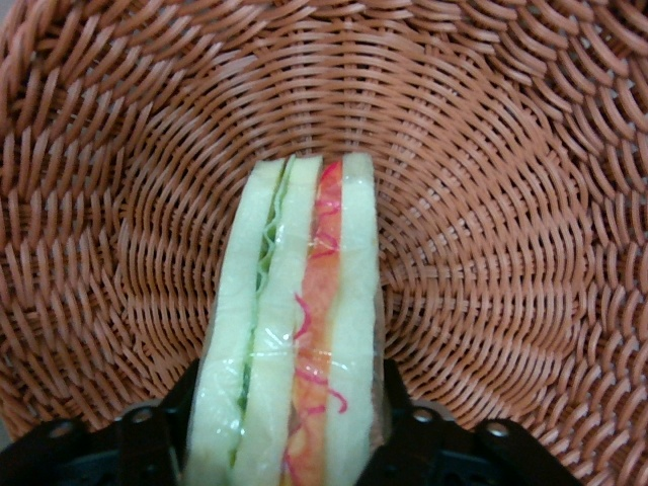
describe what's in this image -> A wrapped item with pale layers and green and orange-red fillings sits between two black gripper fingers, with a brown woven surface behind it.
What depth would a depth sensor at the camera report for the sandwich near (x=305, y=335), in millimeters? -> 107
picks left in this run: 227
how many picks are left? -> 227 picks
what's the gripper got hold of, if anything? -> It looks to be holding a wrapped sandwich.
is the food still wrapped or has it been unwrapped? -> It's still wrapped in clear plastic.
